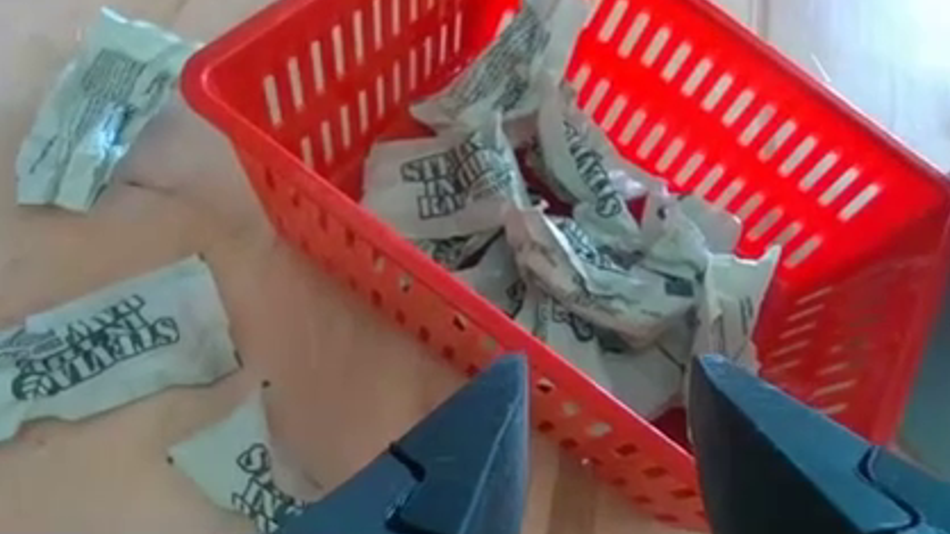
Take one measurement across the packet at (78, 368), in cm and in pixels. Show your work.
Actual size ~ 2.4 cm
Endpoints: (60, 308), (93, 414)
Size in the image = sqrt((93 - 60)**2 + (414 - 308)**2) = 111 px
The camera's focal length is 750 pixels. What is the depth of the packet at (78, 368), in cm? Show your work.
Depth = focal length * actual size / size in the image = 750 * 2.4 / 111 = 16.2 cm
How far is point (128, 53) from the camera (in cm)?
18.8
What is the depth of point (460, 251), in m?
0.186
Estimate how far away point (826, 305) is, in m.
0.204
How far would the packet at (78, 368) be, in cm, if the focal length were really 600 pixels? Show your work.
Depth = focal length * actual size / size in the image = 600 * 2.4 / 111 = 13.0 cm
